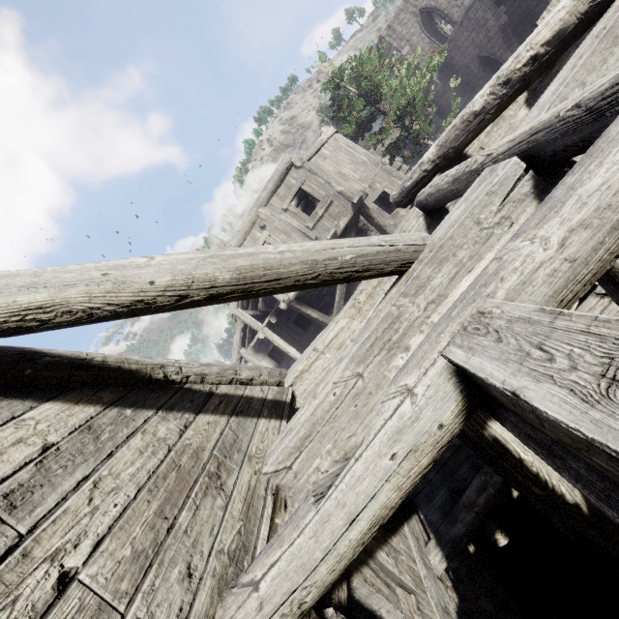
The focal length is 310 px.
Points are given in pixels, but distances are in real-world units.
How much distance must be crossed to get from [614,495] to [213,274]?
2.48 m

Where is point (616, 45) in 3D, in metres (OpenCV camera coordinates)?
(2.86, -2.46, 2.88)

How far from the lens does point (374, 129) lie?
37469 millimetres

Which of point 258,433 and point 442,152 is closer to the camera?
point 258,433

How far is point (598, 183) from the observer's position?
1502 millimetres

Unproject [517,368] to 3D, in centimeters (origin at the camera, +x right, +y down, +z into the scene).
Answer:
(81, 23, 120)

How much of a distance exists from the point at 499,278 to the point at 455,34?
91.2 feet

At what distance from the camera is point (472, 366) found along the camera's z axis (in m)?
1.42

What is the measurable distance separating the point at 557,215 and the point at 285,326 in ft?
52.2

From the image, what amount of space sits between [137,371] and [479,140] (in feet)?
20.7

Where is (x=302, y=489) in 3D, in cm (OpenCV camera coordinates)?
(-8, 198, 340)

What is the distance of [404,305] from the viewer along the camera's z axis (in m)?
3.12

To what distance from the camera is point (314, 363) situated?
588 cm

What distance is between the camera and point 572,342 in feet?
3.52

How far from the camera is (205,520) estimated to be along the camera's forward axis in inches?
99.4

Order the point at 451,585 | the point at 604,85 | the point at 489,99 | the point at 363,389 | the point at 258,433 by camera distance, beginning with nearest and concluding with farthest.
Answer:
the point at 604,85 → the point at 363,389 → the point at 258,433 → the point at 489,99 → the point at 451,585

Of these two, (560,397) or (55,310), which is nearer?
(560,397)

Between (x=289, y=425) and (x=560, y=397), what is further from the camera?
(x=289, y=425)

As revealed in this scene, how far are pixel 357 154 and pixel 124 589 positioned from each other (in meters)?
14.6

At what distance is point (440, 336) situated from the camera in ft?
5.70

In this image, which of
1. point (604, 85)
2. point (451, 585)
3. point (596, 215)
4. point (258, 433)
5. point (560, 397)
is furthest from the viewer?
point (451, 585)

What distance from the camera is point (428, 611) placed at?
12.4 feet

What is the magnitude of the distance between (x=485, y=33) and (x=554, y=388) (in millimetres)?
27235
